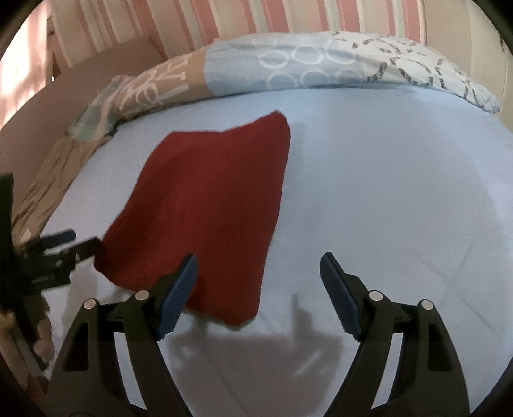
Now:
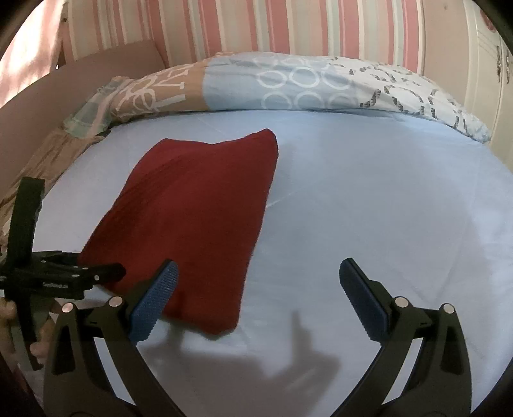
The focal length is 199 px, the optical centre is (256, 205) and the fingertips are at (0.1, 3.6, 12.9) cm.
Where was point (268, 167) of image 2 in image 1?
[281, 150]
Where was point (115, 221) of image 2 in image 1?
[130, 222]
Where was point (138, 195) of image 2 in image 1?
[150, 191]
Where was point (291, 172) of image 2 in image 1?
[304, 153]
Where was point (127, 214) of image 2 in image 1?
[142, 214]
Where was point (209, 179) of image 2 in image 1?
[224, 170]
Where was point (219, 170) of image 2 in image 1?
[233, 159]
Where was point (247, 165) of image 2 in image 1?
[260, 151]
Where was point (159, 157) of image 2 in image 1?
[168, 150]
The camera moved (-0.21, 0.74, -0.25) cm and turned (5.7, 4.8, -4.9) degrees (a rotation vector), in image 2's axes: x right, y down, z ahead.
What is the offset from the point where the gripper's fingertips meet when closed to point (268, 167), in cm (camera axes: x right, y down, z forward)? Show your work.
Match in image 1: (281, 150)
Lens distortion: small
Corrected for the turn = (281, 150) rotated by (-5.7, -4.8, 4.9) degrees = (267, 173)
Parallax in y = 173 - 167 = 6 px, too small to triangulate
Estimated depth ~ 24.7 cm
Right of the camera = (x - centre x) * depth / focal length = (268 - 256) * 24.7 / 199 = 1.5 cm
Down from the camera = (y - centre y) * depth / focal length = (167 - 205) * 24.7 / 199 = -4.7 cm
Offset = (right, down, depth) - fingertips = (1.5, -4.7, 24.7) - (0.1, 3.6, 12.9) = (1.4, -8.3, 11.8) cm
Would closing now pinch that exact spot? no
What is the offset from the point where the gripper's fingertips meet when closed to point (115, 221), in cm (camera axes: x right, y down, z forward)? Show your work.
Match in image 1: (130, 222)
Lens distortion: too large to triangulate
Estimated depth ~ 19.6 cm
Right of the camera ~ -17.1 cm
Down from the camera ~ 1.9 cm
Offset = (right, down, depth) - fingertips = (-17.1, 1.9, 19.6) - (0.1, 3.6, 12.9) = (-17.2, -1.7, 6.7) cm
Would closing now pinch that exact spot? no
